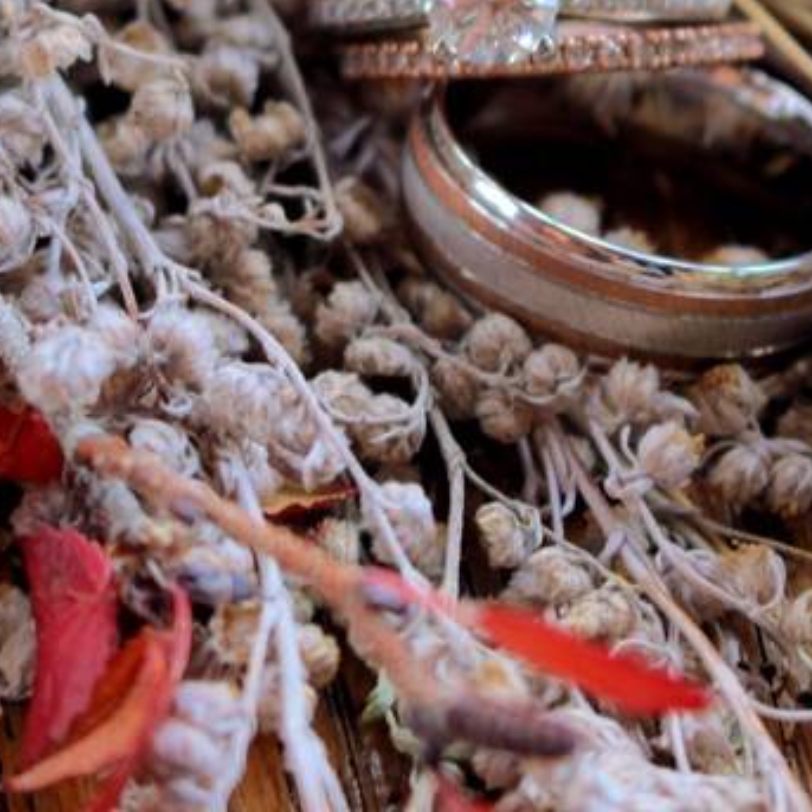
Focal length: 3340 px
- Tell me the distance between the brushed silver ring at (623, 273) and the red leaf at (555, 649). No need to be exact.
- 30 mm
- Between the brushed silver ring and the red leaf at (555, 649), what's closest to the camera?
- the red leaf
